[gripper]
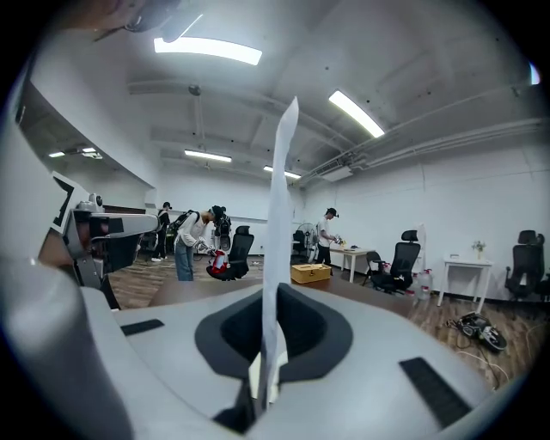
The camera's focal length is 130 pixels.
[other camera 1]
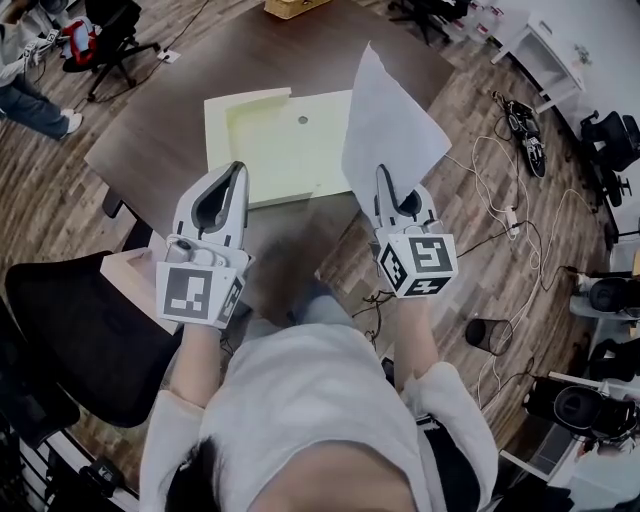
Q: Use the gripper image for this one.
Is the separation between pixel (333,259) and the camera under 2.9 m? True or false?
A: false
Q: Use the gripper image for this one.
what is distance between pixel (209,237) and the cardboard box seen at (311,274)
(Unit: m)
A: I get 4.21 m.
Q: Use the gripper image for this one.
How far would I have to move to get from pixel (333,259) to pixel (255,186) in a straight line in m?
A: They're about 3.88 m apart.
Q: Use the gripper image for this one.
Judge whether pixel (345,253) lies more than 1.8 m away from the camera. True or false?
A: true
